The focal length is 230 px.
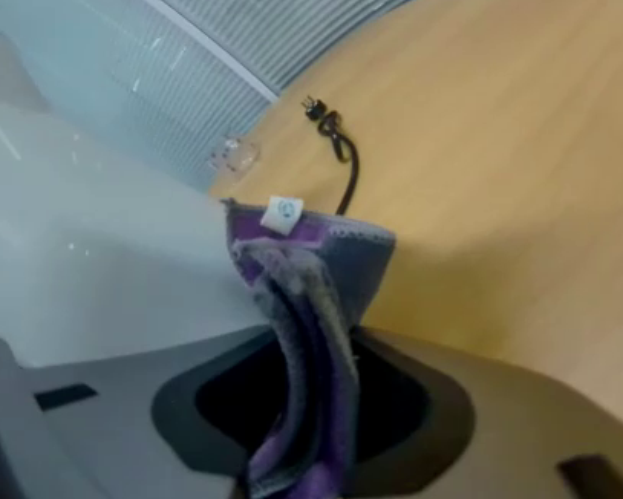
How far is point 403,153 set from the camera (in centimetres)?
18.0

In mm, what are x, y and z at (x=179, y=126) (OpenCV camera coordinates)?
(-536, -474, 772)

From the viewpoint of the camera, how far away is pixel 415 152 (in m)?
0.171

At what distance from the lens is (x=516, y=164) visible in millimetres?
107

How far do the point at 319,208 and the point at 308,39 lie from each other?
0.591 m

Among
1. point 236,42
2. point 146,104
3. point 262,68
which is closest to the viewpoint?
point 236,42

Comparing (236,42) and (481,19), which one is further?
(236,42)

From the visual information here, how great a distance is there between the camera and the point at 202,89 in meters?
0.632

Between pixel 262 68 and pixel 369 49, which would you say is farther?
pixel 262 68

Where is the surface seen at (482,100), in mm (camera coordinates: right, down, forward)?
(141, -117, 136)

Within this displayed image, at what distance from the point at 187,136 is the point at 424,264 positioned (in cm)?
101.5

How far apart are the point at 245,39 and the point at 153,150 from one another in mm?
699

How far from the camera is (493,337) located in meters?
0.094

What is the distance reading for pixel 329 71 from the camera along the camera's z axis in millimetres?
418

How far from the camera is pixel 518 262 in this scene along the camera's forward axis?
0.313 ft

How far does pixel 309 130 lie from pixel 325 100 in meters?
0.080

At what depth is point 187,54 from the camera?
1.694 feet

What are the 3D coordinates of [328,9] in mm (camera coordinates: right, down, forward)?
(38, -608, 402)

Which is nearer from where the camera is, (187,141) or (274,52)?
(274,52)

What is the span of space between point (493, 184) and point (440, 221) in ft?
0.136

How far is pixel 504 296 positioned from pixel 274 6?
0.746 metres

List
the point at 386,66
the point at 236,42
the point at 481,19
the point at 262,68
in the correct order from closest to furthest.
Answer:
the point at 481,19, the point at 386,66, the point at 236,42, the point at 262,68

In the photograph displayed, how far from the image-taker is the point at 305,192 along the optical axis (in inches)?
10.53
